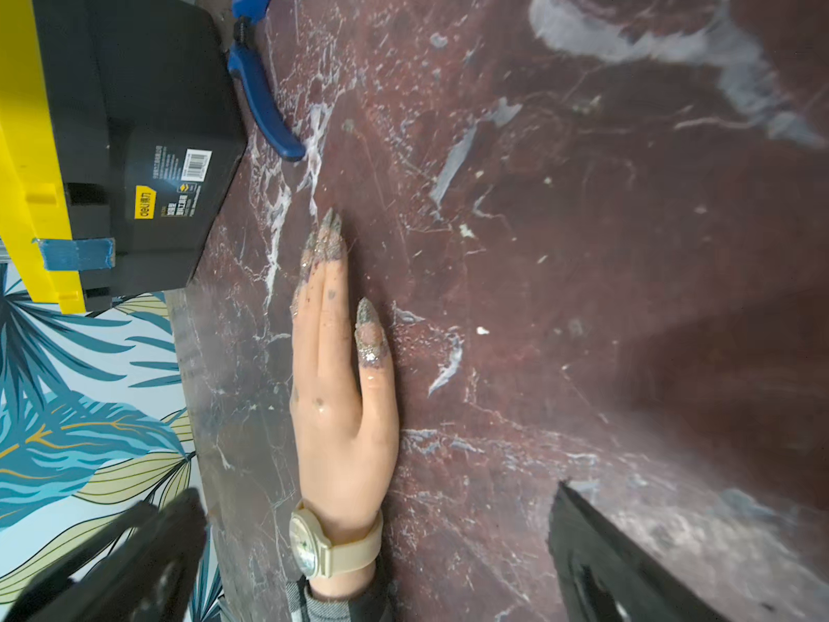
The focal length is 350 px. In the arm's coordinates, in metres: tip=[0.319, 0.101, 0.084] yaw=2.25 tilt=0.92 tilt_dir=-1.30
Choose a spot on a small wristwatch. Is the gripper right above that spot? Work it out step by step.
Small wristwatch: pixel (325, 558)
Spot straight below the gripper: (519, 422)
Offset right in the picture: about -0.077 m
Offset up in the picture: about -0.088 m
Picture right, in the arm's axes = (cos(yaw), sin(yaw)) = (cos(2.25), sin(2.25)) = (-0.628, 0.778)
Picture up, in the arm's axes = (-sin(yaw), cos(yaw)) = (-0.778, -0.628)
Move = offset right * picture right + offset up * picture up = -0.077 * (-0.628, 0.778) + (-0.088) * (-0.778, -0.628) = (0.117, -0.005) m
New position = tip + move = (0.319, 0.101) + (0.117, -0.005) = (0.436, 0.096) m
Length of the move = sqrt(0.117^2 + (-0.005)^2) = 0.117 m
Lined up (within 0.02 m)? 0.117 >= 0.02, so no
